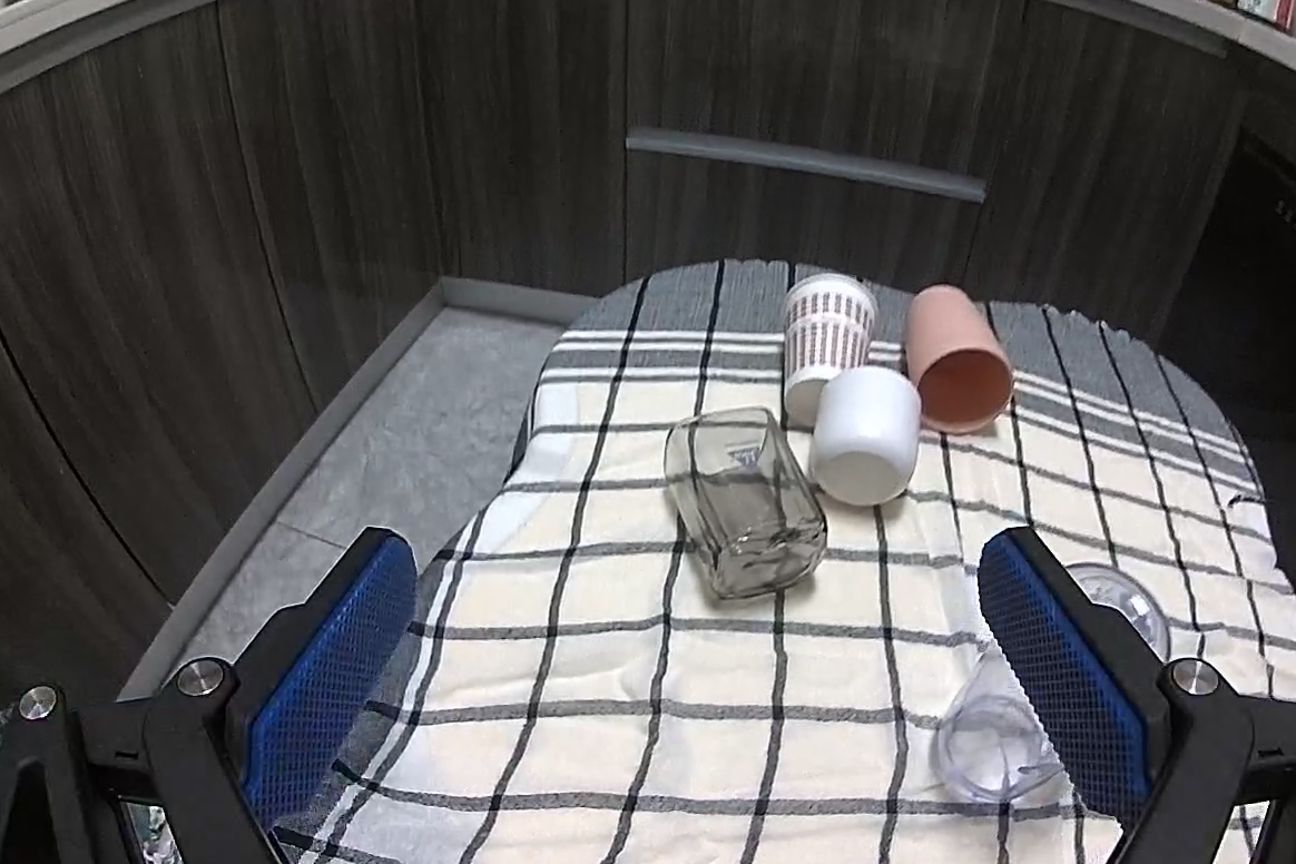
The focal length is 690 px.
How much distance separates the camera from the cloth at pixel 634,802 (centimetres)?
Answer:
Maybe 26.0 centimetres.
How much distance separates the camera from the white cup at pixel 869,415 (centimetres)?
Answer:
Maybe 40.0 centimetres.
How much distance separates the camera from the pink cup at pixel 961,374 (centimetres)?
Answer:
Maybe 48.6 centimetres.
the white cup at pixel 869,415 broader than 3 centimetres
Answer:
Yes
